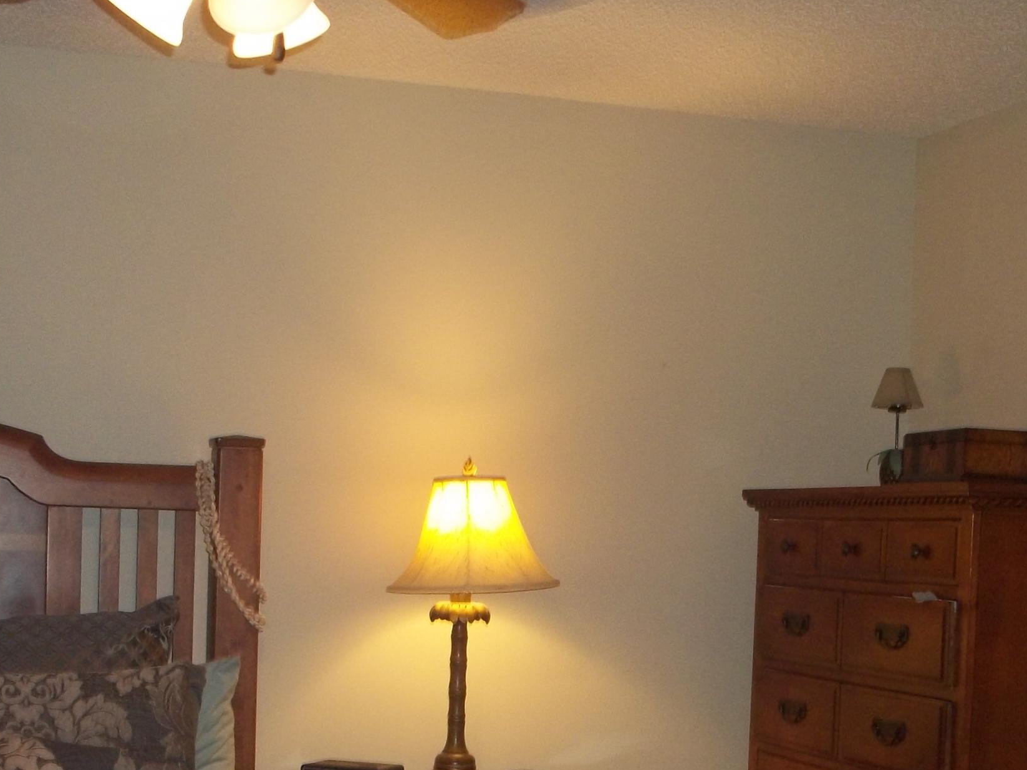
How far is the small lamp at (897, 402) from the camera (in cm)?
411.8
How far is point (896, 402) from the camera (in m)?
4.056
